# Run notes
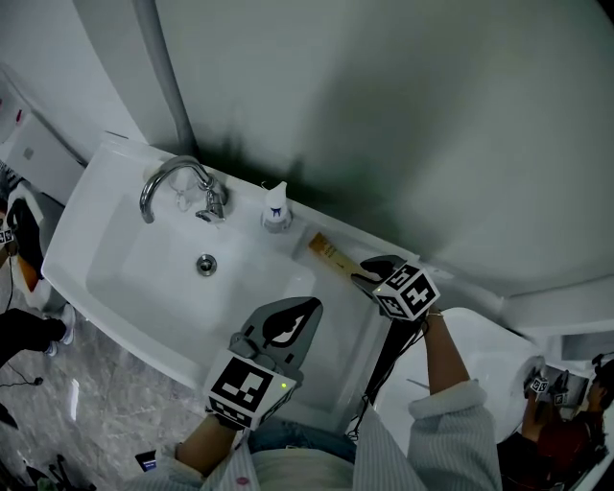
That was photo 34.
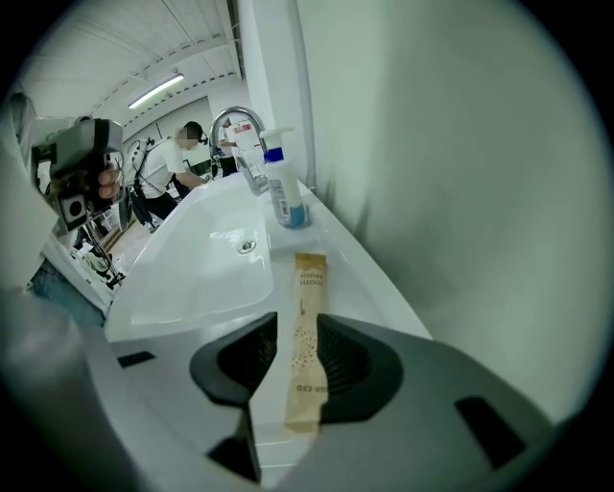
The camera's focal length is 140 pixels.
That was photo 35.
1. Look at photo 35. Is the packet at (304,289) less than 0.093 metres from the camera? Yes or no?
No
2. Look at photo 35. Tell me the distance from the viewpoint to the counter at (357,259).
0.182 metres
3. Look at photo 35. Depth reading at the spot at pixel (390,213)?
0.288 metres
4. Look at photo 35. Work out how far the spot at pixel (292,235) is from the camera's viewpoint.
0.260 metres
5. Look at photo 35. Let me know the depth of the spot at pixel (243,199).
0.654 metres
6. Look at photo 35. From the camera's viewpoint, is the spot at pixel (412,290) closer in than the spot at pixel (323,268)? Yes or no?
No
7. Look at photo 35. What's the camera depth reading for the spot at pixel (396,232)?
0.287 metres
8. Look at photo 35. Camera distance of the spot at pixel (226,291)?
0.357 metres
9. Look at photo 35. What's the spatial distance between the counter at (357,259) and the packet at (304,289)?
0.078 metres
